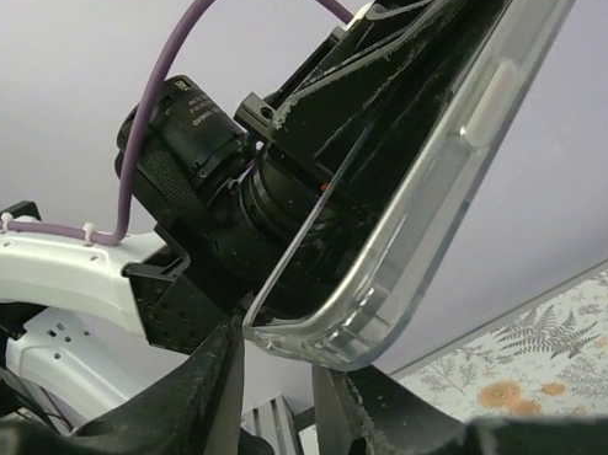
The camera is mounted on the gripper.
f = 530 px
To bring the tool in line with the case seen at (342, 337), nudge it right.
